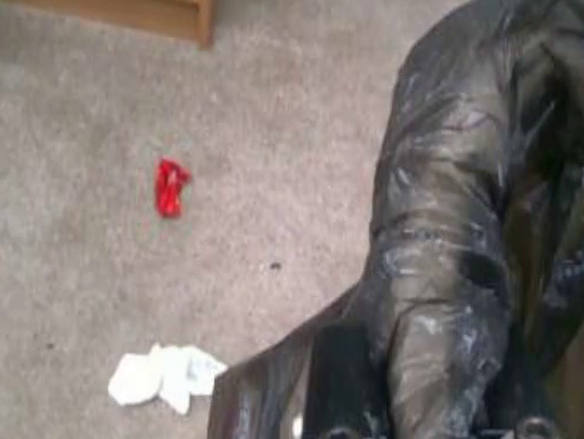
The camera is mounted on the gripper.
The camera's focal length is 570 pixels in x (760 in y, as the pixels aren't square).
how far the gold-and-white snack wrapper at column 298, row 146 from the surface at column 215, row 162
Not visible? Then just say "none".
none
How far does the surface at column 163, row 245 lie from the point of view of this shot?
The z-distance from the camera to the surface at column 163, row 245 is 0.729 m.
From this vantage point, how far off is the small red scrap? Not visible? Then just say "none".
Seen from the camera, the small red scrap lies at a depth of 0.781 m.
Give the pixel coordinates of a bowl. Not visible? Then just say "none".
none
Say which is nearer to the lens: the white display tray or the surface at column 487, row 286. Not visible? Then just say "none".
none
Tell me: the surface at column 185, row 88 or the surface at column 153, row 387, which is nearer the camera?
Of the surface at column 185, row 88 and the surface at column 153, row 387, the lower depth value goes to the surface at column 153, row 387.
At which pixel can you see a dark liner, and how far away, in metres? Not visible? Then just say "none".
column 452, row 220, 0.127 m
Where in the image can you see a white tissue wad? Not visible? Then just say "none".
column 164, row 376
